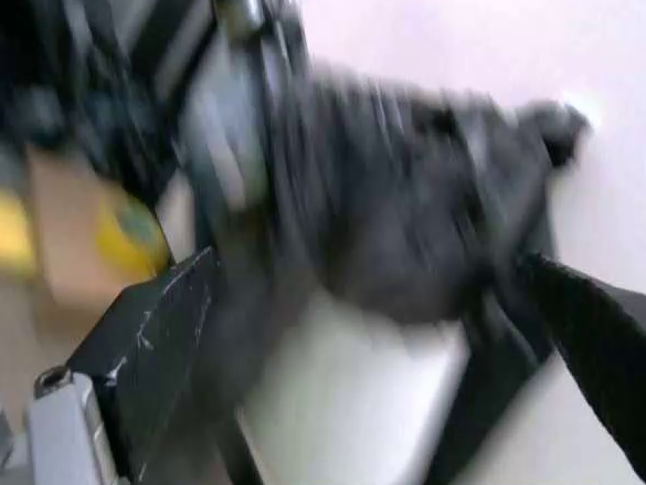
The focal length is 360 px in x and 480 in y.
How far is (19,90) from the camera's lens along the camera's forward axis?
28.27 inches

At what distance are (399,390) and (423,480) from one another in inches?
3.87

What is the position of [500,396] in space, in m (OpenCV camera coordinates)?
(0.192, 0.124, 0.380)

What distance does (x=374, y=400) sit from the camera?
504 millimetres

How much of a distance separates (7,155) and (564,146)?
36.99 inches

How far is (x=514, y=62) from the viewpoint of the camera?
0.504m

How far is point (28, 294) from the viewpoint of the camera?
0.559 metres

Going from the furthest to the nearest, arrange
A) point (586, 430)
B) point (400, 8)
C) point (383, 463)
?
1. point (400, 8)
2. point (383, 463)
3. point (586, 430)

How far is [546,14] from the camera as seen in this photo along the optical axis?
493mm

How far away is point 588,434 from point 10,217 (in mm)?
866

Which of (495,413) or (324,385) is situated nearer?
(495,413)

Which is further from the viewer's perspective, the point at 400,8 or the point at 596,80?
the point at 400,8

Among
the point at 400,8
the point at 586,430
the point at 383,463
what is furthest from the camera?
the point at 400,8

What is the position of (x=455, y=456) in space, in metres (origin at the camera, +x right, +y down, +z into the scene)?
(0.147, 0.179, 0.392)

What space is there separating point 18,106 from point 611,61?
996 mm

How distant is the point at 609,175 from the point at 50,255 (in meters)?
0.791

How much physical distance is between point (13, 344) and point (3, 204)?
23.6cm

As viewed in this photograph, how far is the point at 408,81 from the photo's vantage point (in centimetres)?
59.1

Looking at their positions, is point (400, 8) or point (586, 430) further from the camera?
point (400, 8)

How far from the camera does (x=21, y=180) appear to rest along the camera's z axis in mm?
704

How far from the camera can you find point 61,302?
1.732 ft

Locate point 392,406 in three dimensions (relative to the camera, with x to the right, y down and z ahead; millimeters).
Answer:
(96, 169, 490)

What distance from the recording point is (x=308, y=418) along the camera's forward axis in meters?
0.563
